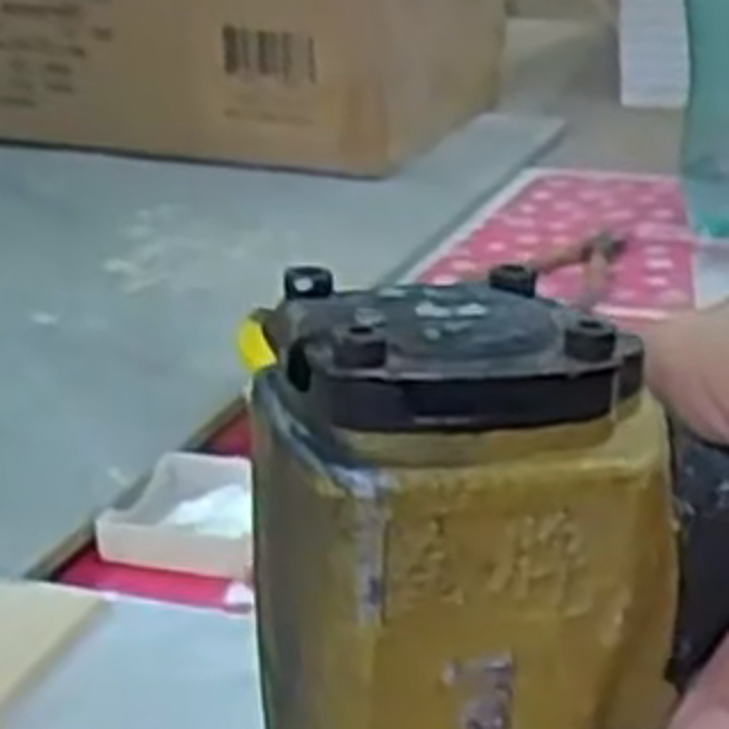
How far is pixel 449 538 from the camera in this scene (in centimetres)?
24.0

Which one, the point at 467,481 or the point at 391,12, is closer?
the point at 467,481

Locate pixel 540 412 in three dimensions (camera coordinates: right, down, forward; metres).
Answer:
(0.026, 0.007, 0.243)

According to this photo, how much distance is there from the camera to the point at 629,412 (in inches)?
10.26

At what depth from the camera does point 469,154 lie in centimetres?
125.5

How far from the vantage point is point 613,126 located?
4.674 ft

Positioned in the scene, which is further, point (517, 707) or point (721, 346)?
point (721, 346)

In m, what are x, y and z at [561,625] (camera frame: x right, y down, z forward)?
(0.030, 0.040, 0.248)

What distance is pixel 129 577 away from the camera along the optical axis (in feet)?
2.29

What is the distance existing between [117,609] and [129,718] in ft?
0.28

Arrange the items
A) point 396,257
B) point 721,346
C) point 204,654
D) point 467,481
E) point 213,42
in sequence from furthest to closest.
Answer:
point 213,42
point 396,257
point 204,654
point 721,346
point 467,481

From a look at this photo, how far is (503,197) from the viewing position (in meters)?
1.18

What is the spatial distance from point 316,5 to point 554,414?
3.132ft

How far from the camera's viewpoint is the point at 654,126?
1.44m

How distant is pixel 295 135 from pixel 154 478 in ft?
1.68

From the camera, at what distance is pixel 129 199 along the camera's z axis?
118.5 cm

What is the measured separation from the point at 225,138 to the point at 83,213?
128 mm

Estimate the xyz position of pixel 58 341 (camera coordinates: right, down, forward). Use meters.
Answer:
(-0.169, -0.013, 0.921)

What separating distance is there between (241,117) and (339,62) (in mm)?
83

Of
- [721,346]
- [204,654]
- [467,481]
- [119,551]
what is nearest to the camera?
[467,481]

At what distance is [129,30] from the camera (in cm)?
124.1

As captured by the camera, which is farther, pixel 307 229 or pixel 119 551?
pixel 307 229

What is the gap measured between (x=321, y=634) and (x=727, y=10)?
2.864 feet
